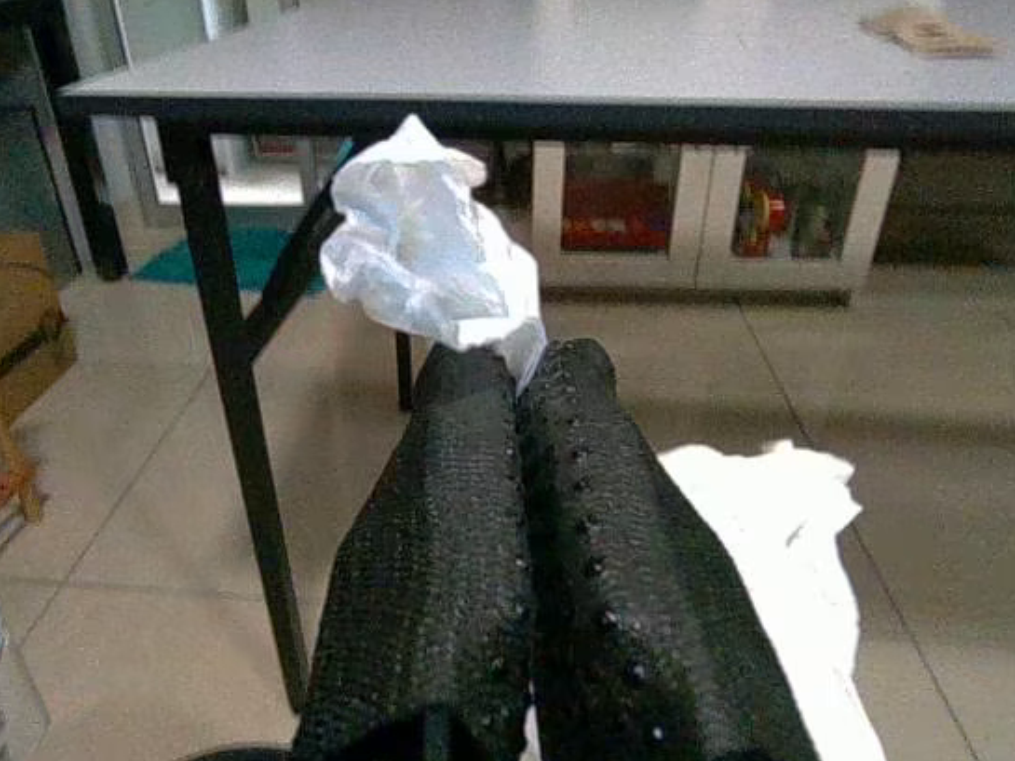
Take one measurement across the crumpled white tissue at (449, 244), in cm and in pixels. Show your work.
True size ≈ 3.0 cm
Edge pixels: (332, 189), (539, 286)
Apparent size = √((539 - 332)² + (286 - 189)²) = 229 px
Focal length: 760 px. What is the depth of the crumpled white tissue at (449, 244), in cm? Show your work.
Depth = focal length · true size / apparent size = 760 · 3.0 / 229 = 10.0 cm
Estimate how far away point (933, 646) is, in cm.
89.0
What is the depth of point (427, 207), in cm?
9.2
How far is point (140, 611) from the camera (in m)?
0.966
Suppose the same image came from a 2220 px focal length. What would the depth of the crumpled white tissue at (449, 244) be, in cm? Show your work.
Depth = focal length · true size / apparent size = 2220 · 3.0 / 229 = 29.1 cm
